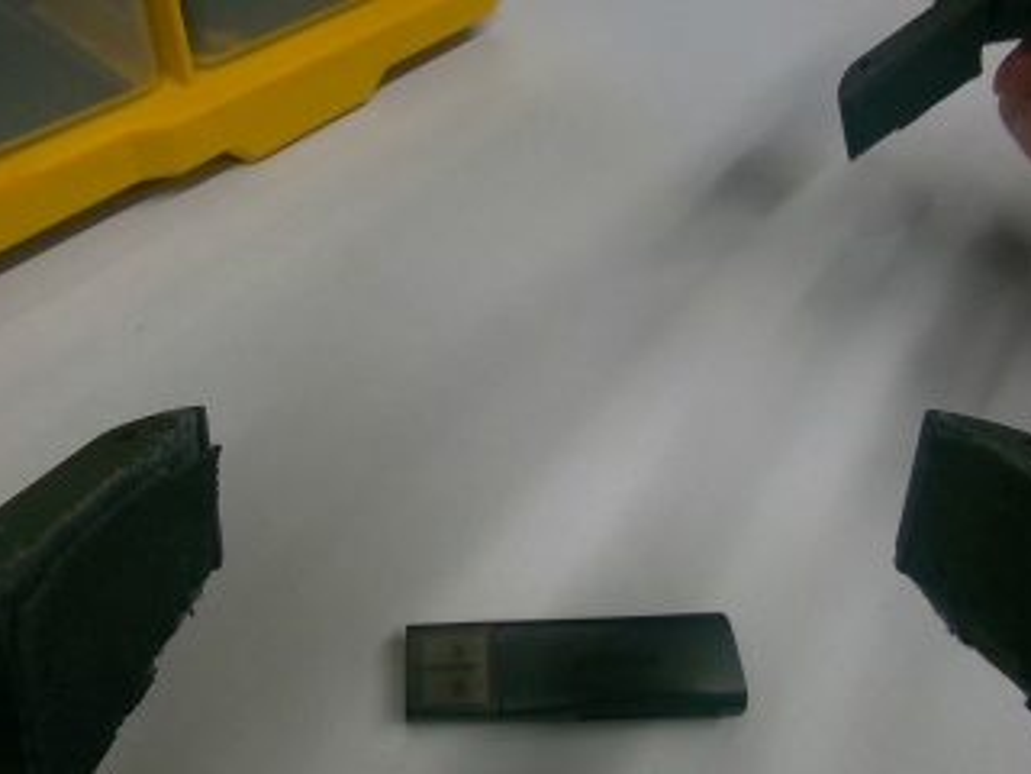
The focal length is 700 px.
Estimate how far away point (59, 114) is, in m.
0.160
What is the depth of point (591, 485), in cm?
15.8
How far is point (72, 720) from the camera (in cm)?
6.0
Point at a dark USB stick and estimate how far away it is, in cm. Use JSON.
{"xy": [575, 665], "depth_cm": 12.4}
